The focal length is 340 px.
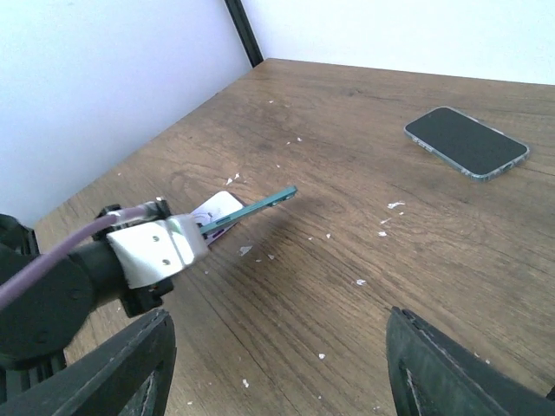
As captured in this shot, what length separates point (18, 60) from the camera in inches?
25.91

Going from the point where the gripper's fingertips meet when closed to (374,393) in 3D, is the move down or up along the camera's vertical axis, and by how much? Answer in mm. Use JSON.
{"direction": "down", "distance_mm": 120}

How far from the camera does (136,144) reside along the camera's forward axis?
0.857 m

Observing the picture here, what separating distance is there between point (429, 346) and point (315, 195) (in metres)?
0.403

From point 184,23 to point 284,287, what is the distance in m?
0.733

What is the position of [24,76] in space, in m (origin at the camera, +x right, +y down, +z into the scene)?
(-0.505, -0.264, 0.673)

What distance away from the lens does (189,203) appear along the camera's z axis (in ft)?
1.863

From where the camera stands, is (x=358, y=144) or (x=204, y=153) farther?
(x=204, y=153)

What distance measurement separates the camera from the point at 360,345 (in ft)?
1.015

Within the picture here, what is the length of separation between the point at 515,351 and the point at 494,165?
211mm

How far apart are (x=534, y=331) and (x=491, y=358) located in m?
0.042

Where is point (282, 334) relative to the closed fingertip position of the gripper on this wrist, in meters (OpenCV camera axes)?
(0.005, 0.095, 0.250)

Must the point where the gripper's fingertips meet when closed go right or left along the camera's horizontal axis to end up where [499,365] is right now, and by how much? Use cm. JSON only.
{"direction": "right", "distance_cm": 17.2}

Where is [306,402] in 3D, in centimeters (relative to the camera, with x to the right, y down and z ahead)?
(2.7, 17.0, 29.2)

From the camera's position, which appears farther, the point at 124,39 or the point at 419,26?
the point at 124,39

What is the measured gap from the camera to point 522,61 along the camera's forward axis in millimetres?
469

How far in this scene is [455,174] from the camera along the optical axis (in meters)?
0.410

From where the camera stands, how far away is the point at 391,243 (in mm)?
373

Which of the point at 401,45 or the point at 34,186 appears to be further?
the point at 34,186

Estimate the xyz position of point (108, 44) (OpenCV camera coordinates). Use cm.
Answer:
(-36.9, -36.1, 74.0)

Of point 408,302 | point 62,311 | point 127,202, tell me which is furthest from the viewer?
point 127,202

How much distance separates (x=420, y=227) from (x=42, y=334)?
0.350 metres

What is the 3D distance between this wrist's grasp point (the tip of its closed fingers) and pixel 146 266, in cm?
19.9

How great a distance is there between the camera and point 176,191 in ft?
1.992

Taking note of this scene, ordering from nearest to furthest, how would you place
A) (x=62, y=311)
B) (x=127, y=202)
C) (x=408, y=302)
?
(x=62, y=311), (x=408, y=302), (x=127, y=202)

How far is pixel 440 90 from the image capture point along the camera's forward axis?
21.23 inches

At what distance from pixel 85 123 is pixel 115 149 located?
0.089 meters
